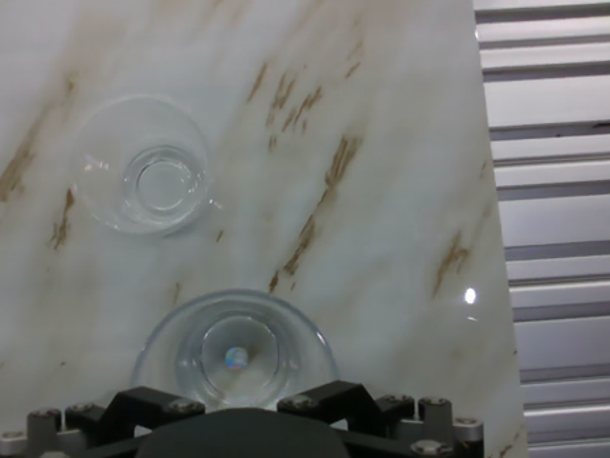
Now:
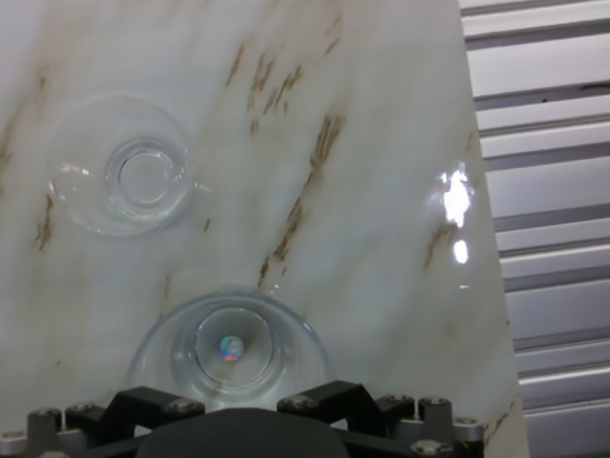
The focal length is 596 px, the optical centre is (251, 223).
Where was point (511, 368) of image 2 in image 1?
[516, 397]
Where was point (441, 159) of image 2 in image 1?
[454, 185]
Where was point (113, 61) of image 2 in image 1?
[139, 71]
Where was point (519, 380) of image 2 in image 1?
[524, 412]
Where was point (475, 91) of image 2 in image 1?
[491, 122]
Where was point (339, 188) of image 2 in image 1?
[352, 208]
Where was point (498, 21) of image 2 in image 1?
[515, 56]
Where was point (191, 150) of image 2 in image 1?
[209, 161]
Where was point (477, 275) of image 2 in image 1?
[486, 301]
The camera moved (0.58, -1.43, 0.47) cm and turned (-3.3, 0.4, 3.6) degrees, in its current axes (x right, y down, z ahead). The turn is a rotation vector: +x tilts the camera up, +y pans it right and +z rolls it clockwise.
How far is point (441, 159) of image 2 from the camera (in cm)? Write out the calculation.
In image 1: (454, 185)
Lens distortion: small
Without the rotation = (454, 185) rotated by (3.3, -0.4, -3.6) degrees = (447, 138)
Parallax in y = 138 - 159 = -21 px
Pixels from centre = 138 - 223 = -85 px
Depth = (focal length × move down - pixels from centre × move ahead) / parallax = (596 × (-1.43) - (-85) × 0.47) / (-21) = (-852.28 - (-39.95)) / (-21) = -812.33 / (-21) = 38.7 cm
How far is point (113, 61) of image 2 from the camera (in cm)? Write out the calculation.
In image 1: (139, 71)
Lens distortion: small
Without the rotation = (139, 71) rotated by (3.3, -0.4, -3.6) degrees = (122, 41)
Parallax in y = 41 - 61 = -20 px
Pixels from centre = 41 - 223 = -182 px
Depth = (focal length × move down - pixels from centre × move ahead) / parallax = (596 × (-1.43) - (-182) × 0.47) / (-20) = (-852.28 - (-85.54)) / (-20) = -766.74 / (-20) = 38.3 cm
